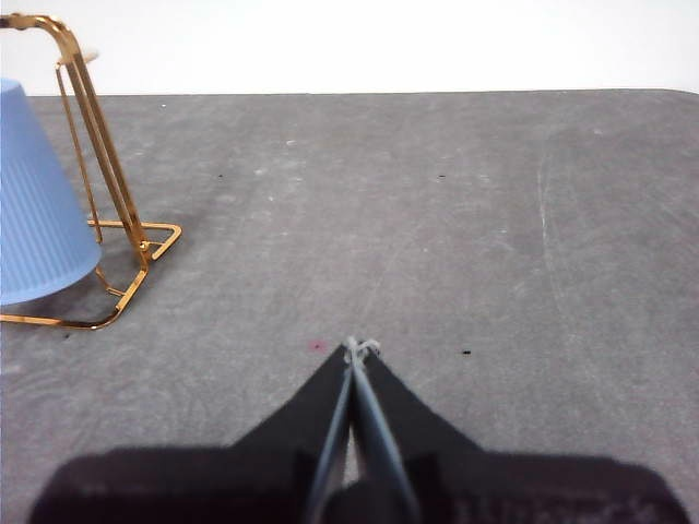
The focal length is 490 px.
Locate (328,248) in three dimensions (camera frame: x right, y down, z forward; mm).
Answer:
(-23, -10, 384)

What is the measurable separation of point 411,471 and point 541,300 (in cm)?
28.1

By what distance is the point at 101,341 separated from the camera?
30.5 cm

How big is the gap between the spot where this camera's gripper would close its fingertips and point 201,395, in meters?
0.167

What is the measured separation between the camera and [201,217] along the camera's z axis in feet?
1.407

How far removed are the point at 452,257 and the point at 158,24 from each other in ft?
1.854

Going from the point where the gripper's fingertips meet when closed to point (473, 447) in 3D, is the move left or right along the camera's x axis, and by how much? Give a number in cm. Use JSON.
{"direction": "right", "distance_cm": 1.9}

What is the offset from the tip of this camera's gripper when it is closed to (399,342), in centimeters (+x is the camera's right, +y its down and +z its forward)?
(2.5, 2.4, 16.4)

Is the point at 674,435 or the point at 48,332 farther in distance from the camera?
the point at 48,332

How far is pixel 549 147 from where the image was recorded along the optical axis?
1.754 feet

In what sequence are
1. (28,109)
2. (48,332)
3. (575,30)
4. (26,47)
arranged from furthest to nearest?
(26,47) → (575,30) → (48,332) → (28,109)

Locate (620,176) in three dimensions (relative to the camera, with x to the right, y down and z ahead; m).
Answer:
(0.250, -0.080, 0.472)

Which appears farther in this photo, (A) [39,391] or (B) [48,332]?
(B) [48,332]

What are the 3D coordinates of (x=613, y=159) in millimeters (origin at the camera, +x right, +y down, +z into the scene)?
(259, -102, 503)

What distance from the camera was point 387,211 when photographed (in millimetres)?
429

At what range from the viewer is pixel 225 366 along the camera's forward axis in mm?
285

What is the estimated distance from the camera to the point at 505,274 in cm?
35.0

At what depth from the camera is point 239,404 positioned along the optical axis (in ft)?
0.865

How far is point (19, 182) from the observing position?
0.838ft

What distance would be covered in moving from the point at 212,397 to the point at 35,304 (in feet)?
0.531

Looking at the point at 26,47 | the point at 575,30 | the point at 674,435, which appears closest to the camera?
the point at 674,435

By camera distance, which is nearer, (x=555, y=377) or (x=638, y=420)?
(x=638, y=420)

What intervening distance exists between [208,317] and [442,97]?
1.647 feet

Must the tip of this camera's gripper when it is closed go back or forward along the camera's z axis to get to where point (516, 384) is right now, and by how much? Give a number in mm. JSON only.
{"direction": "forward", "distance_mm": 135}

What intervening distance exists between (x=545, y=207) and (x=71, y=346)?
372 millimetres

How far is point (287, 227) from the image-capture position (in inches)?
16.18

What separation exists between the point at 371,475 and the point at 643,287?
0.304 meters
